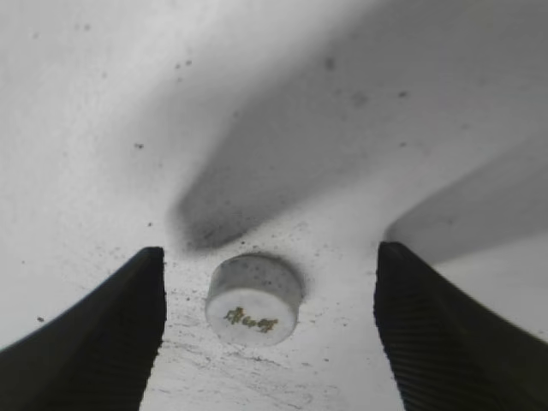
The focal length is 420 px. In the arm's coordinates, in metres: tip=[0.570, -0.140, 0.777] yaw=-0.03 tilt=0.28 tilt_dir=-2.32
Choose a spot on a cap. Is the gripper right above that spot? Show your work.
Cap: pixel (254, 299)
Where the gripper would land: (272, 275)
Error right in the picture: about -0.005 m
Error up in the picture: about -0.007 m
Picture right, in the arm's axes = (cos(yaw), sin(yaw)) = (cos(-0.03), sin(-0.03)) = (1.000, -0.030)
Picture up, in the arm's axes = (-sin(yaw), cos(yaw)) = (0.030, 1.000)
Move = error right * picture right + error up * picture up = -0.005 * (1.000, -0.030) + (-0.007) * (0.030, 1.000) = (-0.005, -0.007) m
Target = tip + move = (0.570, -0.140) + (-0.005, -0.007) = (0.565, -0.147) m
Distance to move = sqrt((-0.005)^2 + (-0.007)^2) = 0.009 m
Lined up (within 0.02 m)? 0.009 < 0.02, so yes
